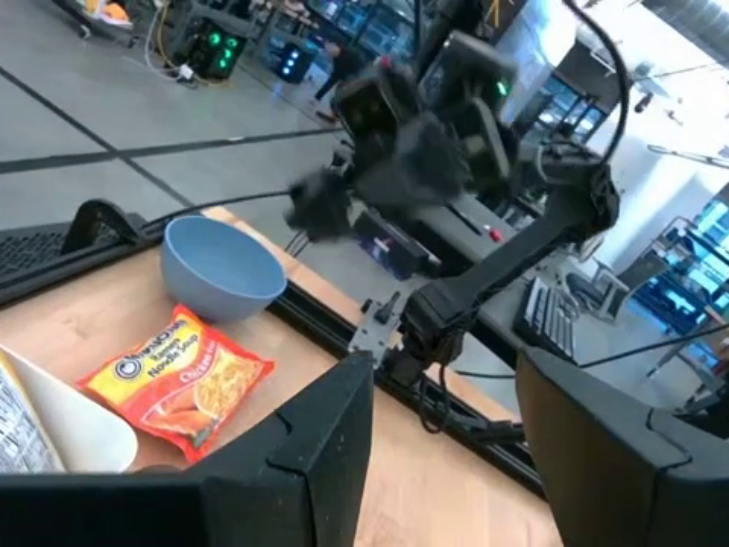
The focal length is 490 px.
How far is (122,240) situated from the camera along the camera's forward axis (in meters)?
0.591

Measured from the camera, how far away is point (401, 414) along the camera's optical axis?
0.657 metres

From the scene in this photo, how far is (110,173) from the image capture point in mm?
2427

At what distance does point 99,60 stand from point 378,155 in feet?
12.579

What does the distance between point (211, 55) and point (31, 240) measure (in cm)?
395.7

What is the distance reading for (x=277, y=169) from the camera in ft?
12.364

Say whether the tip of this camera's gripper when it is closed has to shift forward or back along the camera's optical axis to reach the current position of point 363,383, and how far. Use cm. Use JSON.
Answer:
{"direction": "back", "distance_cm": 2.1}

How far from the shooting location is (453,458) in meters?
0.641

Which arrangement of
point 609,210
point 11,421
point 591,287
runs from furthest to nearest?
1. point 591,287
2. point 609,210
3. point 11,421

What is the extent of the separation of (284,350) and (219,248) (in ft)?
0.499

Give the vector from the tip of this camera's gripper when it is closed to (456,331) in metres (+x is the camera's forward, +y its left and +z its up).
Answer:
(0.538, -0.105, -0.057)

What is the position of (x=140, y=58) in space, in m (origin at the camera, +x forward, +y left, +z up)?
(3.986, 1.758, 1.694)

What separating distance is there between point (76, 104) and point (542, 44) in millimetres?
2618

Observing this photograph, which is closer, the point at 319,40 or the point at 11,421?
the point at 11,421

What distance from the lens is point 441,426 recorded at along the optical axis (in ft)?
2.203

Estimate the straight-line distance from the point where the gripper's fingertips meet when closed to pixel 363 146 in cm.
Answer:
31.1

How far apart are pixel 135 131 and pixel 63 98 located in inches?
14.80

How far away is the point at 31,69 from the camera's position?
110.72 inches

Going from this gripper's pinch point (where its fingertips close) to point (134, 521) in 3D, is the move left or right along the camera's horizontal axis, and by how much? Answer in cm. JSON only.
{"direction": "left", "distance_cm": 3.4}

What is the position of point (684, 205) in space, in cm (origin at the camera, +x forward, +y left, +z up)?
(434.8, -295.8, 62.7)

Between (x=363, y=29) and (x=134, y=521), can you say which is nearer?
(x=134, y=521)

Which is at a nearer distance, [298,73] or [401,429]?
[401,429]

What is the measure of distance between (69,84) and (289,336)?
3029 mm

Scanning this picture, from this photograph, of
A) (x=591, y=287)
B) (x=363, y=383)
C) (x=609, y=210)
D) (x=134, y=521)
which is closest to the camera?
(x=134, y=521)

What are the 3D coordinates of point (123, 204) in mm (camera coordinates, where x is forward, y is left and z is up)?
(2281, 1079, 311)

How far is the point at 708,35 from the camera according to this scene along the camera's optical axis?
11.809ft

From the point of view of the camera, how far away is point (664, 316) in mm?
4427
